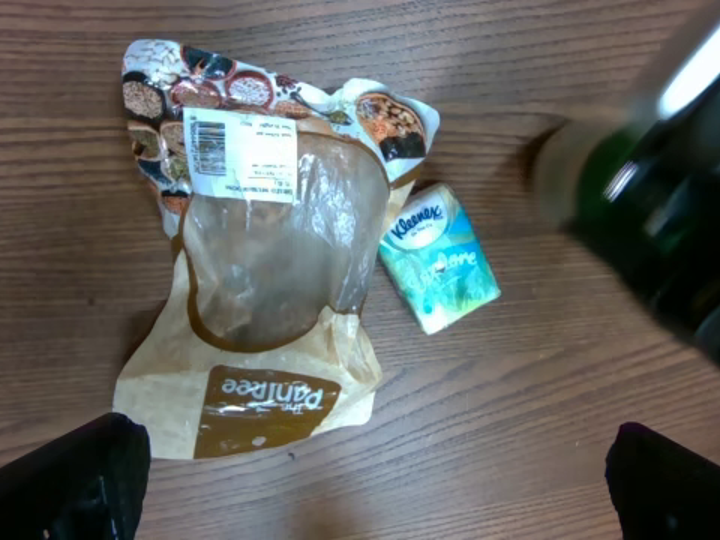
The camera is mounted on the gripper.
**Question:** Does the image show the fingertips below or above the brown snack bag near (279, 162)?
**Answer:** Below.

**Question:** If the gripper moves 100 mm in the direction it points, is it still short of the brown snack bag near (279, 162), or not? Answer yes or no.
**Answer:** Yes.

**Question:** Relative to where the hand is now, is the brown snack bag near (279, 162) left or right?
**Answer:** left

